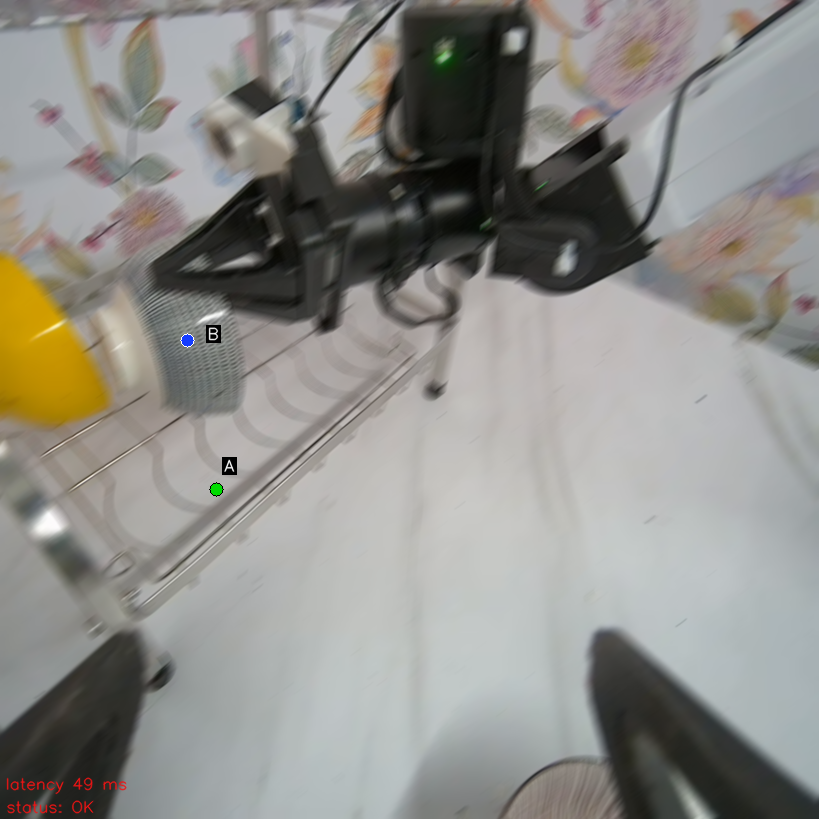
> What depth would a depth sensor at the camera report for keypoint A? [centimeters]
Keypoint A lies at roughly 35.9 centimeters from the camera.
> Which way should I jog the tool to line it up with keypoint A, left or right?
Keypoint A lies to the gripper's left.
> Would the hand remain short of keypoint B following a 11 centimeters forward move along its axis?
Yes.
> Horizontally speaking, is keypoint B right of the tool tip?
No.
